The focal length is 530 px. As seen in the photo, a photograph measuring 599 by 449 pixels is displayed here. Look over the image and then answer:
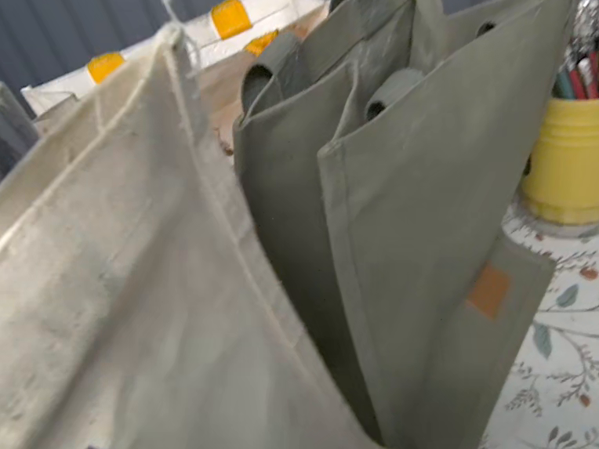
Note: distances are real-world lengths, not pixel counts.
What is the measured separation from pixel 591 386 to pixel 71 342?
1.407 feet

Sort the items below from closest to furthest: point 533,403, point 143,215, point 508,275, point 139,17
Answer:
point 143,215, point 533,403, point 508,275, point 139,17

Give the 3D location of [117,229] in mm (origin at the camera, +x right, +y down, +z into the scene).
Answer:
(-45, 2, 132)

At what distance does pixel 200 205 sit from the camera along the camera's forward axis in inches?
6.52

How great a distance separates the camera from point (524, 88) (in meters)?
0.369

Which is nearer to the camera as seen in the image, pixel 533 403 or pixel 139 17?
pixel 533 403

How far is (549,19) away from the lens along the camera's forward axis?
350 millimetres

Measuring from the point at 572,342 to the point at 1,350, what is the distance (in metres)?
0.463

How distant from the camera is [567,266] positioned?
510 mm

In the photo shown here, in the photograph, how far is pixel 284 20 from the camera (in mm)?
604

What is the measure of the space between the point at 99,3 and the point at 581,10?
1.832 feet

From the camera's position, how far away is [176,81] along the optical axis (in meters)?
0.149

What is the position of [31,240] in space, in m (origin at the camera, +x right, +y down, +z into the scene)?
(-0.055, 0.003, 0.110)

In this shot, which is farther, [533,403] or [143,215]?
[533,403]

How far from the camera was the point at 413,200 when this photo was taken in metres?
0.315

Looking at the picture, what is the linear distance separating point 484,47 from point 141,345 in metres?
0.269

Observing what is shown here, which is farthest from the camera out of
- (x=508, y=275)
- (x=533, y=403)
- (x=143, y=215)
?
(x=508, y=275)

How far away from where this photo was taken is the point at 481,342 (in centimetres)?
47.3

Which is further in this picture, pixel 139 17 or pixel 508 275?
pixel 139 17

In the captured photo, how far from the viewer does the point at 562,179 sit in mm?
482

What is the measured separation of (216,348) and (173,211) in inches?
1.77

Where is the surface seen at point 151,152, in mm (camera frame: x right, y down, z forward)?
(-39, -18, 143)

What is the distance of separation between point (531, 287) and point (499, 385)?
4.19 inches
